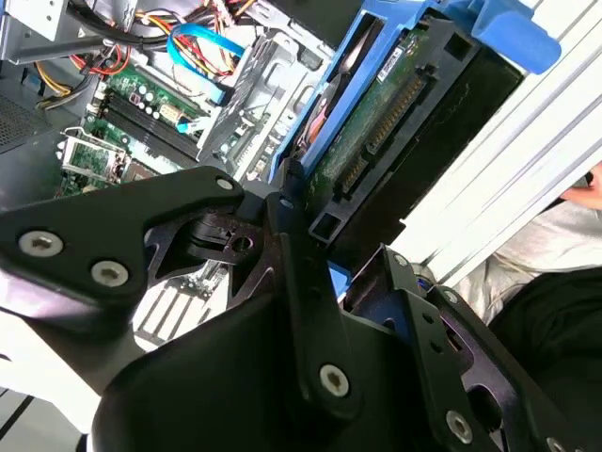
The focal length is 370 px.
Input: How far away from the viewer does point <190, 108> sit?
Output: Depth: 41.7 cm.
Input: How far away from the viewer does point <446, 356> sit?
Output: Depth: 8.5 cm.
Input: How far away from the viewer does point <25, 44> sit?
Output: Depth: 27.9 cm.
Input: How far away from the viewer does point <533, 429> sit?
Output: Depth: 8.2 cm.
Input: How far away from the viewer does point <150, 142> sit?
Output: Depth: 43.4 cm.
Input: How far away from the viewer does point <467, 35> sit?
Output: Depth: 9.9 cm.
